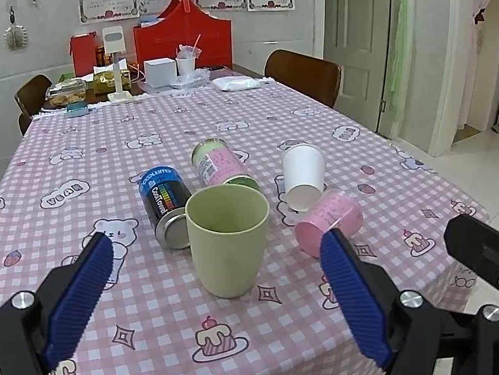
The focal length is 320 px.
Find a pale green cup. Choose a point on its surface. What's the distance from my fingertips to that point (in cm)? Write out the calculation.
Where the fingertips would meet: at (214, 233), depth ~ 13.1 cm
Pale green cup: at (227, 241), depth ~ 26.3 cm
Forward = object depth - fingertip depth = 26.3 - 13.1 = 13.2 cm
Right of the fingertips ~ 1.1 cm
Down from the fingertips ~ 4.2 cm
Total distance = sqrt(forward**2 + right**2 + down**2) = sqrt(13.2**2 + 1.1**2 + 4.2**2) = 13.9 cm
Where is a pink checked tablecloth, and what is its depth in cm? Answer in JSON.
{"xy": [161, 346], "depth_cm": 25.9}
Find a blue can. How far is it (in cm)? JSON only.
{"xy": [163, 200], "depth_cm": 37.5}
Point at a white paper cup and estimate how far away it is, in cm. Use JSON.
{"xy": [301, 175], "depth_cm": 43.3}
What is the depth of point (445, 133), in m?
2.00
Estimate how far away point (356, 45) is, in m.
2.30
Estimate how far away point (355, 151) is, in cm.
60.2
